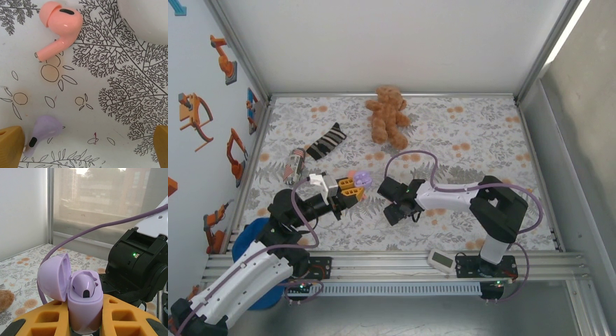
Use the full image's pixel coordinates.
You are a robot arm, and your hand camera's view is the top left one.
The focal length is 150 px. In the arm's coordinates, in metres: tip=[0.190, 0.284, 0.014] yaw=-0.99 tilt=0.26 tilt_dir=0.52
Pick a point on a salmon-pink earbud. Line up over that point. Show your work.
Salmon-pink earbud: pixel (61, 25)
Spot straight below the gripper: (88, 130)
Gap right in the picture ≈ -0.014 m
Gap up in the picture ≈ 0.063 m
Picture right, in the arm's axes = (cos(yaw), sin(yaw)) = (cos(-0.99), sin(-0.99)) = (0.549, -0.836)
Picture up, in the arm's axes = (-sin(yaw), cos(yaw)) = (0.836, 0.549)
Move = gap right × picture right + gap up × picture up = -0.014 × (0.549, -0.836) + 0.063 × (0.836, 0.549) = (0.045, 0.046) m
Target = tip + move = (0.190, 0.284) + (0.045, 0.046) = (0.235, 0.330) m
Distance to move = √(0.045² + 0.046²) = 0.064 m
Already lined up (within 0.02 m)? 0.064 ≥ 0.02, so no
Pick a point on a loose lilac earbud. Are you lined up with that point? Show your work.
Loose lilac earbud: pixel (41, 132)
Spot straight below the gripper: (88, 130)
Gap right in the picture ≈ -0.031 m
Gap up in the picture ≈ 0.000 m
Picture right, in the arm's axes = (cos(yaw), sin(yaw)) = (cos(-0.99), sin(-0.99)) = (0.549, -0.836)
Picture up, in the arm's axes = (-sin(yaw), cos(yaw)) = (0.836, 0.549)
Move = gap right × picture right + gap up × picture up = -0.031 × (0.549, -0.836) + 0.000 × (0.836, 0.549) = (-0.017, 0.026) m
Target = tip + move = (0.190, 0.284) + (-0.017, 0.026) = (0.173, 0.310) m
Distance to move = √((-0.017)² + 0.026²) = 0.031 m
Lined up (within 0.02 m)? 0.031 ≥ 0.02, so no
